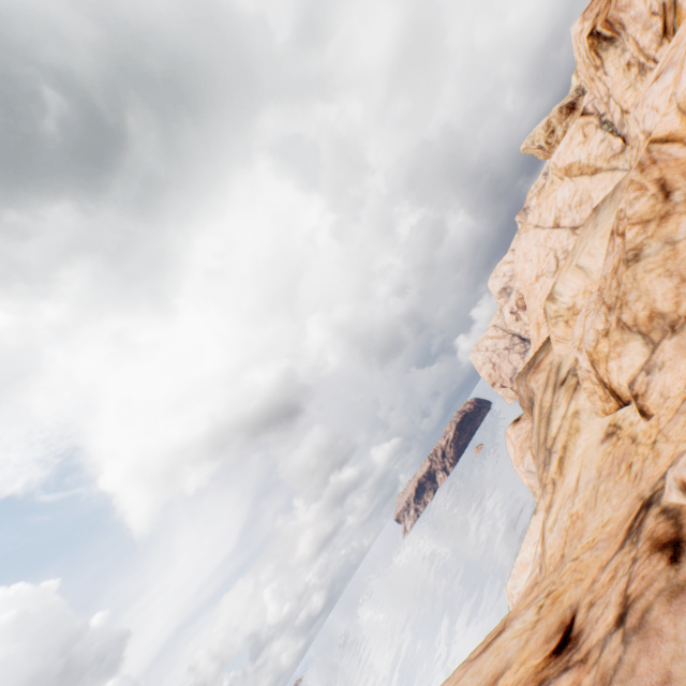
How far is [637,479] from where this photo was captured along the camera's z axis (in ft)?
19.4

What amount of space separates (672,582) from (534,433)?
11.1m

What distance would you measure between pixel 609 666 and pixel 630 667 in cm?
27

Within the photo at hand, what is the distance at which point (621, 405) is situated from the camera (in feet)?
27.5

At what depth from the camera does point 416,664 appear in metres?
77.4

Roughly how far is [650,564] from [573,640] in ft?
4.70

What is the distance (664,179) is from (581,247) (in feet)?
11.6

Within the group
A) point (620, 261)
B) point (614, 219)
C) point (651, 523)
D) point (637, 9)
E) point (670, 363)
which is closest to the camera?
point (651, 523)

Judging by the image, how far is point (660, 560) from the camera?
3746 millimetres

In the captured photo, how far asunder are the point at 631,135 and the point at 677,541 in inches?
400

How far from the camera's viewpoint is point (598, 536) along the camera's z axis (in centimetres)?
591

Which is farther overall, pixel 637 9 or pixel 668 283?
pixel 637 9

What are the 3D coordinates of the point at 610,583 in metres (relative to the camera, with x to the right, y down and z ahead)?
(3.40, 3.06, 4.36)

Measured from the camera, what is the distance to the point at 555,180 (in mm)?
22500

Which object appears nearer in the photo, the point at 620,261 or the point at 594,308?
the point at 620,261

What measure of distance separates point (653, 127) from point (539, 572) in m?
11.6

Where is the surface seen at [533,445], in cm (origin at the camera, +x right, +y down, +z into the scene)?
(745, 401, 1344)

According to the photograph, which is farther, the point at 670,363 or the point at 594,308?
the point at 594,308

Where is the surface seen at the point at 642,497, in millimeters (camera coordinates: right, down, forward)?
(4528, 2341, 5184)

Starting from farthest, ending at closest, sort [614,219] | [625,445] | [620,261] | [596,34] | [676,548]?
1. [596,34]
2. [614,219]
3. [620,261]
4. [625,445]
5. [676,548]

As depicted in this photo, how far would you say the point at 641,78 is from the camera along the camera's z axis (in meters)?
10.9

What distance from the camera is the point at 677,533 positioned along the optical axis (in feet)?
12.7

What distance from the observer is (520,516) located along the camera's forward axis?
243 feet
